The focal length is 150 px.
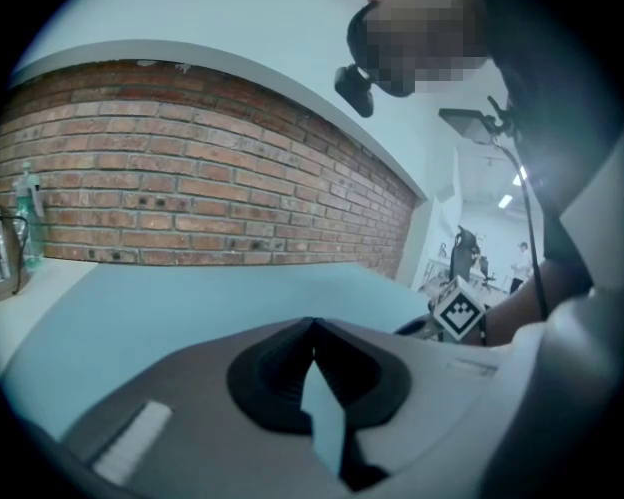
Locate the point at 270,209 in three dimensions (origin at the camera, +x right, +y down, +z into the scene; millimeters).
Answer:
(-156, -150, 547)

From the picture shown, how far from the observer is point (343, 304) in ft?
1.48

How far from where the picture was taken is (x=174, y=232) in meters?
0.38

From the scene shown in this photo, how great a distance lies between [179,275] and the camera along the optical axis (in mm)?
371

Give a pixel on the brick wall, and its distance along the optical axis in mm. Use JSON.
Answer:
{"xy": [212, 186], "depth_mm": 408}

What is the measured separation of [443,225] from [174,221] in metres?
3.87

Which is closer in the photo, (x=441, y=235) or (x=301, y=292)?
(x=301, y=292)

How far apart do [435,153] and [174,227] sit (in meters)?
2.00

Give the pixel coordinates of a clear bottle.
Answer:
(30, 210)

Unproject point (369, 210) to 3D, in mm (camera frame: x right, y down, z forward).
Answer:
(360, -244, 901)

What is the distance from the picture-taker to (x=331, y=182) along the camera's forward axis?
670 millimetres

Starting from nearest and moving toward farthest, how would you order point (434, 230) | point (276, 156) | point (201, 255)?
point (201, 255), point (276, 156), point (434, 230)

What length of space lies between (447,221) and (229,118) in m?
3.84

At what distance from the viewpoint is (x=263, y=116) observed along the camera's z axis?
0.41m

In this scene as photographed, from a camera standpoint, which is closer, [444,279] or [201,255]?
[201,255]

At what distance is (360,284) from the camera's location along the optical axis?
2.058 ft

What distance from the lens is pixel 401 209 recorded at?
46.41 inches

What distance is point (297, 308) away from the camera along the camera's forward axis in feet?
1.28

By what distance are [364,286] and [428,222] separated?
1200 millimetres
